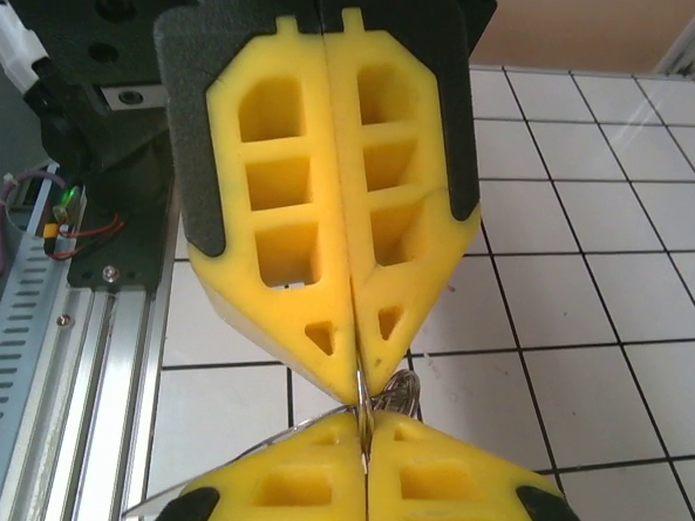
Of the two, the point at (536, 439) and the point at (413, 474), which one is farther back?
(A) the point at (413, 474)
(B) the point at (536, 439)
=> B
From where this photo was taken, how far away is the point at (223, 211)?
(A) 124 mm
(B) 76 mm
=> B
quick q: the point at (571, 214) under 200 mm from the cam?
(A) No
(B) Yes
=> A
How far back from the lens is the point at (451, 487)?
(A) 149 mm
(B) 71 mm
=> B
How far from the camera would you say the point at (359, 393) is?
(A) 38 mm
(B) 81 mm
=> B
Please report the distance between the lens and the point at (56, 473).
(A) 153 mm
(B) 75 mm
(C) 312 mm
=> C
